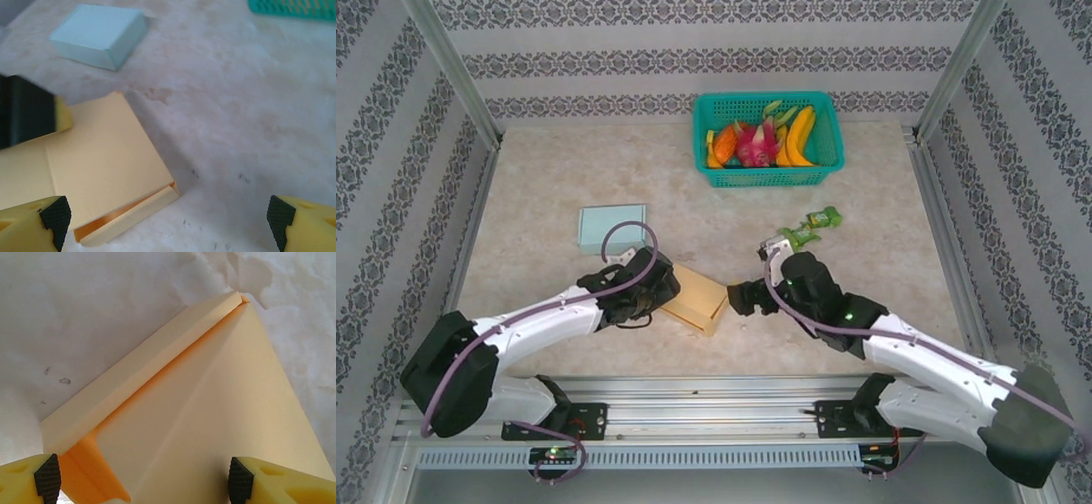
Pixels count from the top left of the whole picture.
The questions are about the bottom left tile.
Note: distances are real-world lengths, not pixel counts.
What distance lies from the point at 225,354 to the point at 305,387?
0.134 meters

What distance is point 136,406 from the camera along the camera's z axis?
0.301 feet

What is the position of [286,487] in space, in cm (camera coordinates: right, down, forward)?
(2.9, 2.7, 7.3)

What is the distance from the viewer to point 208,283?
16.7cm

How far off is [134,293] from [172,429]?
8.5 centimetres

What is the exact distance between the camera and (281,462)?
12.5 centimetres

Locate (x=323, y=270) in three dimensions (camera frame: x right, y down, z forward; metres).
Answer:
(0.113, -0.078, 0.214)

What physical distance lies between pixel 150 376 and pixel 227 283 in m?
0.101

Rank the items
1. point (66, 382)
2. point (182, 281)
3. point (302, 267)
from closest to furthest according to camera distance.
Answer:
point (66, 382) → point (182, 281) → point (302, 267)

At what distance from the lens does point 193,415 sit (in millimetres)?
93

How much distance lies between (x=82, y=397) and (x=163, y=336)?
0.146 ft

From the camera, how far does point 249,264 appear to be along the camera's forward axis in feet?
0.590

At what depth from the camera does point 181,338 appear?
109 millimetres

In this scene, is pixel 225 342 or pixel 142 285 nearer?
pixel 225 342

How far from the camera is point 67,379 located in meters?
0.133

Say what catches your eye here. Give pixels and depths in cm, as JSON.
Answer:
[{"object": "paper box", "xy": [205, 407], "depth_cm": 9.7}]

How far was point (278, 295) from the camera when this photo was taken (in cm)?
19.4

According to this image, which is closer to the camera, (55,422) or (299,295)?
(55,422)
